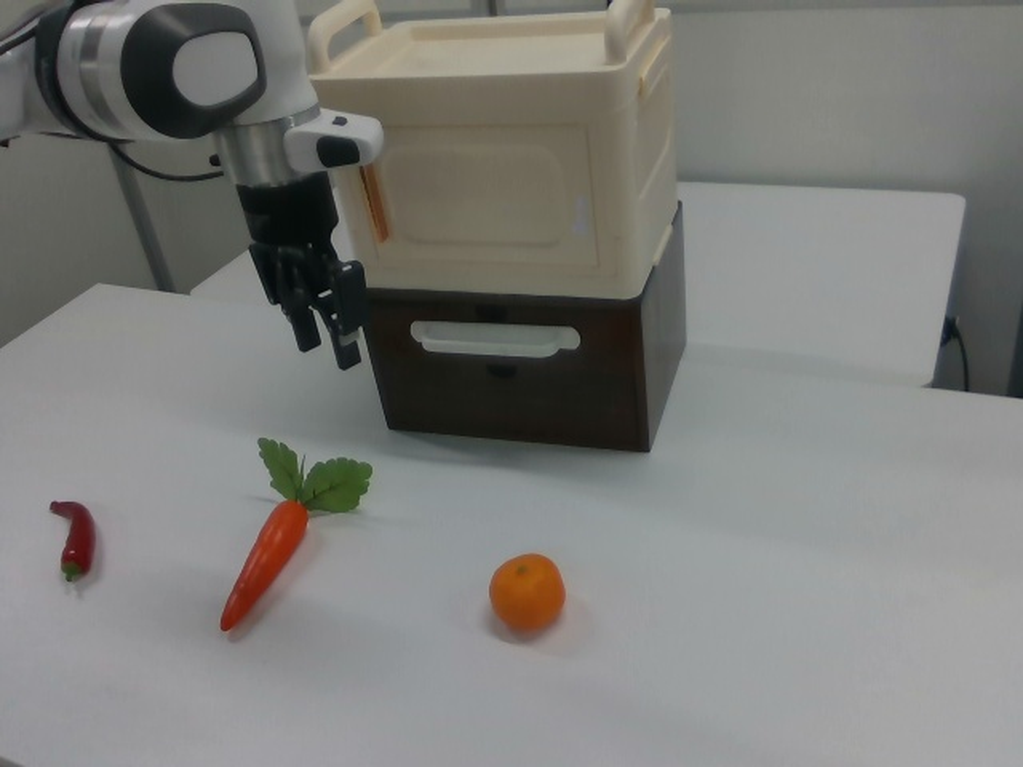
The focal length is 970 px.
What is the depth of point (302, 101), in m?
0.76
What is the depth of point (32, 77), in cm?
69.3
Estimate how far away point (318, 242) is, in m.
0.81
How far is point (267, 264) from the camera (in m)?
0.88
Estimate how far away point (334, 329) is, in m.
0.83
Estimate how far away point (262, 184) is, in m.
0.78
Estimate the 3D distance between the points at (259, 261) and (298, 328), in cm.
6.9
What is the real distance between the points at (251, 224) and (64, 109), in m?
0.16
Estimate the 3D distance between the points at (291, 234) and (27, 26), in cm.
23.7
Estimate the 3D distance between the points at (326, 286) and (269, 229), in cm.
7.2
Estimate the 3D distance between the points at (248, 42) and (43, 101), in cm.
15.5
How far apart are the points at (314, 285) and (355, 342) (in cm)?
6.3
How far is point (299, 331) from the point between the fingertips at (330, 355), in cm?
3.7
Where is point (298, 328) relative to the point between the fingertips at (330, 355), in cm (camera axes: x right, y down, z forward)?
-3.0, -2.5, 0.3
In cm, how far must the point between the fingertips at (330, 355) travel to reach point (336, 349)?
4.2
